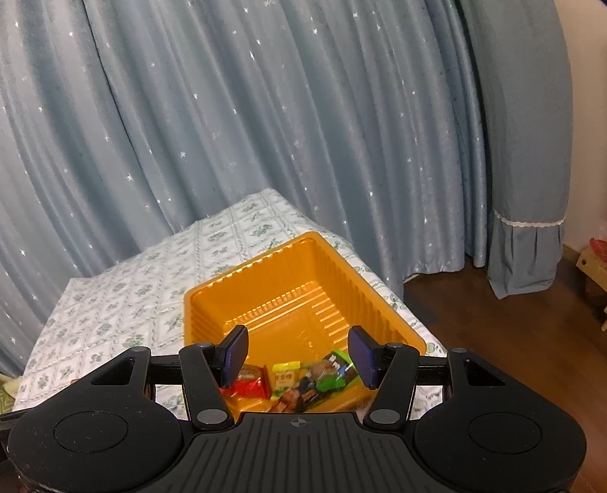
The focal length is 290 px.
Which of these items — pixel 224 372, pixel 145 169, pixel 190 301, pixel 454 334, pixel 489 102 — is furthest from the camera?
pixel 454 334

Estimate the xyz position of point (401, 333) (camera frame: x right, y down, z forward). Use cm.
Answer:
(8.3, 7.2, 23.2)

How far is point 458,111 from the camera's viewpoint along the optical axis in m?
0.978

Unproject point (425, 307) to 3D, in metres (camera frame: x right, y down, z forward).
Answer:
(0.563, 0.277, 1.265)

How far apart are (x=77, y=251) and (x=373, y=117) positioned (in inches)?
44.56

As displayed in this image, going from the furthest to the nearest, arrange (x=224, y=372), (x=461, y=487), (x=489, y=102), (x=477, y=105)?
(x=477, y=105) → (x=489, y=102) → (x=224, y=372) → (x=461, y=487)

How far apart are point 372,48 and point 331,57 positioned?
0.746 feet

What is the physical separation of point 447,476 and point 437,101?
1203mm

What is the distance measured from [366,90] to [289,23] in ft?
1.150

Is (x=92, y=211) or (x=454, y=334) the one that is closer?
(x=92, y=211)

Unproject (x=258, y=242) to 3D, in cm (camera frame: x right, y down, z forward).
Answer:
(-8.9, -0.7, 59.1)

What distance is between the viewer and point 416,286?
1389 millimetres

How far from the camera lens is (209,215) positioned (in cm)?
92.4

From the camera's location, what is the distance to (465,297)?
1221 mm

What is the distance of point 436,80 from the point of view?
0.909 m

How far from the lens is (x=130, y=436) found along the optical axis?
0.141 ft

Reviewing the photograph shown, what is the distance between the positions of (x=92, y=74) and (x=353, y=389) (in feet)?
3.108

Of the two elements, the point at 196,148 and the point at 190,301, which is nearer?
the point at 190,301

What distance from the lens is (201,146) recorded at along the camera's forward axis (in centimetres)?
82.9

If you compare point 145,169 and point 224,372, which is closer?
point 224,372

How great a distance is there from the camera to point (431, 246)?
1303 mm

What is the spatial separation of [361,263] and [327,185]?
644 mm

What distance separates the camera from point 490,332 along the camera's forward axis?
102.9 cm
